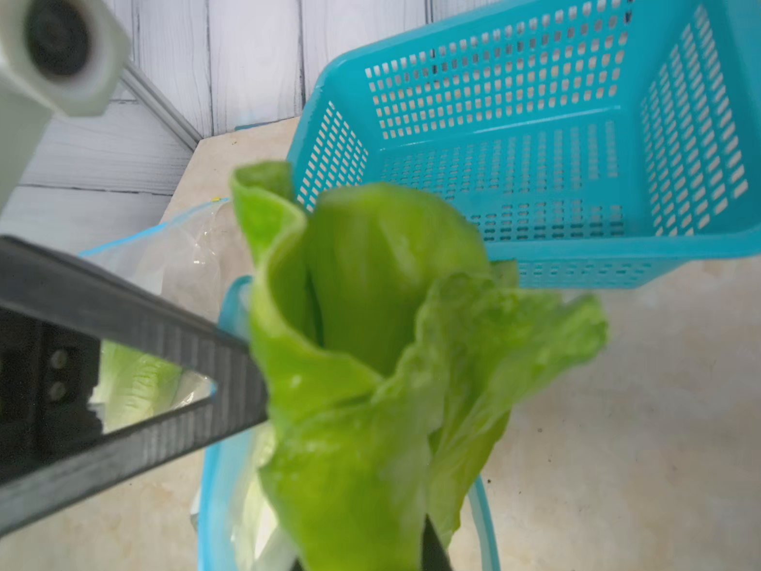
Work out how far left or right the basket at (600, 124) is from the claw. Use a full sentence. The sideways correction needed to align the end effector with the basket at (600, 124) is 22.7 centimetres to the right.
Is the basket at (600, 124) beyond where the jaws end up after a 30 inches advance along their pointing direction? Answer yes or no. no
